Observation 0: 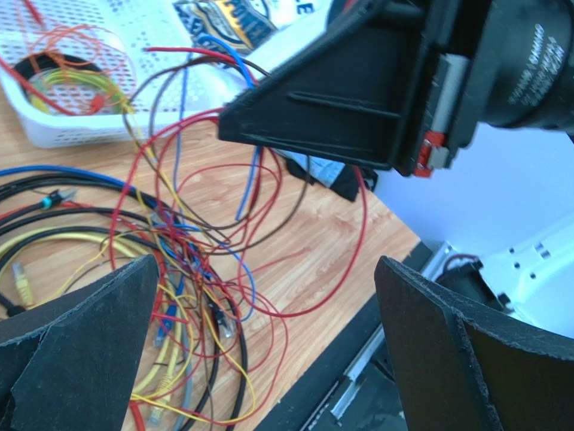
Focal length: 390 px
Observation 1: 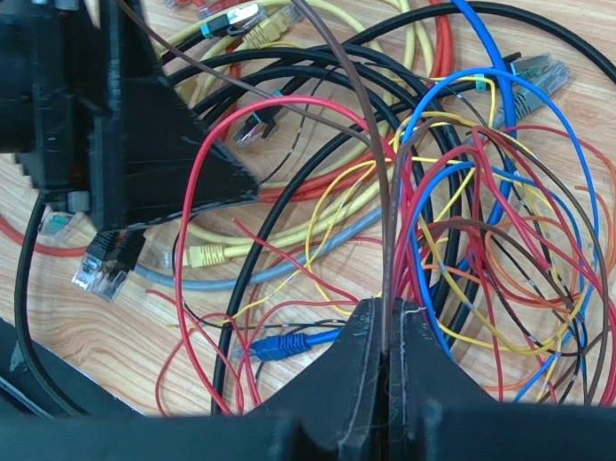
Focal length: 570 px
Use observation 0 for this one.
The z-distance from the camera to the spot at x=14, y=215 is 35.8 cm.
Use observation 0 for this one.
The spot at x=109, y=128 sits 41.0 cm from the camera.
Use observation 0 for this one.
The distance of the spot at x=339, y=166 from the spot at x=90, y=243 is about 47.1 cm.
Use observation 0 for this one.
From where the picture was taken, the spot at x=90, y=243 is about 40.6 cm away.
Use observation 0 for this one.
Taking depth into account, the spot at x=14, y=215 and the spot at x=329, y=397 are 37.9 cm apart.
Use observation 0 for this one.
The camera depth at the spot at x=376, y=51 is 16.1 cm.
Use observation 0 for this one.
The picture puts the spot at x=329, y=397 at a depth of 43.5 cm.
